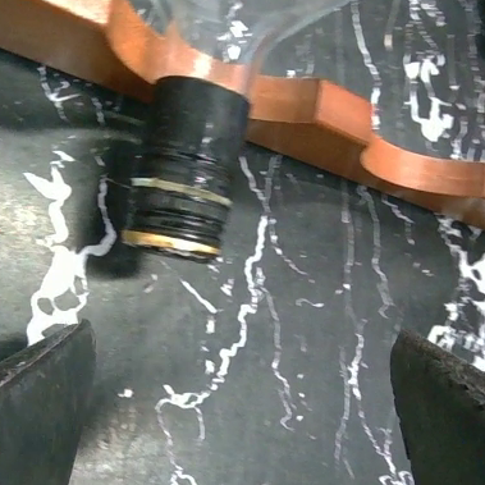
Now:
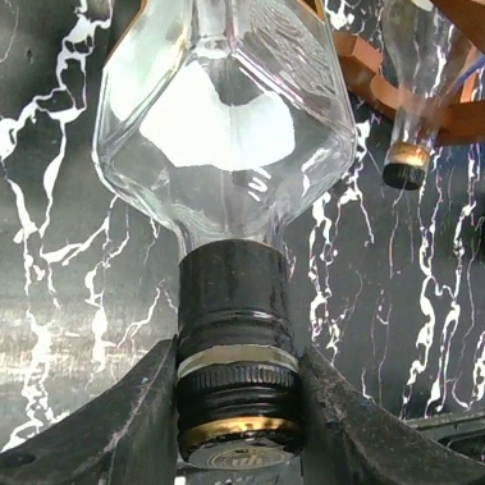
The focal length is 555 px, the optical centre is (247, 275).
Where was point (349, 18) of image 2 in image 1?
[445, 120]
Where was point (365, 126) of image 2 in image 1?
[483, 261]
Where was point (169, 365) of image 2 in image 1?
moved
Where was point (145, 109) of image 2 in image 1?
out of view
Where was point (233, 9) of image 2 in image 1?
out of view
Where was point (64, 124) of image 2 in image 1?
hidden
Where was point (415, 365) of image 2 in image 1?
out of view
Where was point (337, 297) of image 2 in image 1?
out of view
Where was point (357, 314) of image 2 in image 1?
out of view
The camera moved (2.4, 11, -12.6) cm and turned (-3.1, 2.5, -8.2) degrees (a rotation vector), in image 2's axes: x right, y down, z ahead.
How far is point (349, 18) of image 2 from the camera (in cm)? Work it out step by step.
In image 1: (445, 120)
Lens distortion: small
With the camera's turn undone = (445, 120) rotated by (3.1, -2.5, 8.2) degrees = (443, 118)
Shift in y = 118 − 18 = 100 px
Pixels from centre = 118 − 275 = -157 px
Depth = (focal length × move down − pixels from centre × move ahead) ÷ shift = (555 × 11 − (-157) × (-12.6)) ÷ 100 = (6105 − 1978.2) ÷ 100 = 4126.8 ÷ 100 = 41.3 cm
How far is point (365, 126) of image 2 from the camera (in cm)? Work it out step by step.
In image 1: (483, 261)
Lens distortion: small
With the camera's turn undone = (483, 261) rotated by (3.1, -2.5, 8.2) degrees = (457, 263)
Shift in y = 263 − 126 = 137 px
Pixels from centre = 263 − 275 = -12 px
Depth = (focal length × move down − pixels from centre × move ahead) ÷ shift = (555 × 11 − (-12) × (-12.6)) ÷ 137 = (6105 − 151.2) ÷ 137 = 5953.8 ÷ 137 = 43.5 cm
